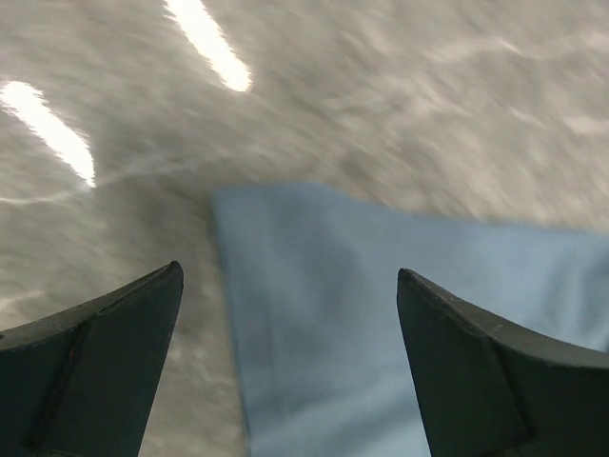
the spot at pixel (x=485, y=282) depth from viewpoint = 9.1 inches
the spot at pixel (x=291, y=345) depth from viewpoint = 7.9 inches
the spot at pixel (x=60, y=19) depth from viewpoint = 5.1 inches
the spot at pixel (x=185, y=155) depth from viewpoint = 6.1 inches
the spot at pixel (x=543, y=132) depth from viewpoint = 8.2 inches
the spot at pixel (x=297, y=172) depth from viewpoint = 6.8 inches
